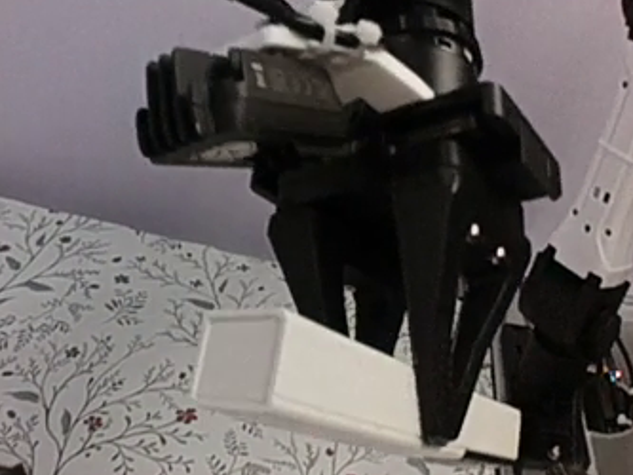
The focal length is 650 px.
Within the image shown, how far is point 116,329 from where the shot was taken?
23.35 inches

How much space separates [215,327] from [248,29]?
0.580 m

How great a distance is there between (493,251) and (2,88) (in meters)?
0.759

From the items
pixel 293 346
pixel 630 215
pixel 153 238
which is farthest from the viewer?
pixel 153 238

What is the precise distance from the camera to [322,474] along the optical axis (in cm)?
48.0

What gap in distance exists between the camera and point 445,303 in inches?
7.38

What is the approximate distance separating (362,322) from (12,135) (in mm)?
722

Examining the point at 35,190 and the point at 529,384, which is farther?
the point at 35,190

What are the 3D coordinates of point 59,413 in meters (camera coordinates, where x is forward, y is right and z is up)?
(0.486, -0.205, -0.146)

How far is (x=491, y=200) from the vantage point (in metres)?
0.206

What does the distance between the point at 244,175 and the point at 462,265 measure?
57.8 centimetres

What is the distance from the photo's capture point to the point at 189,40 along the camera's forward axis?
0.701 m

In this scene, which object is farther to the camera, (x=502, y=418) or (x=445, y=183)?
(x=502, y=418)

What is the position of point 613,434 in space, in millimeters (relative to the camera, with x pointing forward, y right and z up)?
(544, 275, -186)

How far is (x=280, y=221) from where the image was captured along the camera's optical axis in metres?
0.222

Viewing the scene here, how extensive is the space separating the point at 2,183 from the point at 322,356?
819 mm

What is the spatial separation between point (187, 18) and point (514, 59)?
366 millimetres

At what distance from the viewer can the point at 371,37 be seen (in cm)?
18.3

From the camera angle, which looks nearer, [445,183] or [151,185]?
[445,183]

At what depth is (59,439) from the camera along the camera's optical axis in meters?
0.462

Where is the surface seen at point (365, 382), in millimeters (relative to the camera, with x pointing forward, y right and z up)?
(169, 13, -39)

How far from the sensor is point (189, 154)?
162 mm

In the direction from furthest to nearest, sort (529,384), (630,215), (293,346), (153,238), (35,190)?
1. (35,190)
2. (153,238)
3. (529,384)
4. (630,215)
5. (293,346)
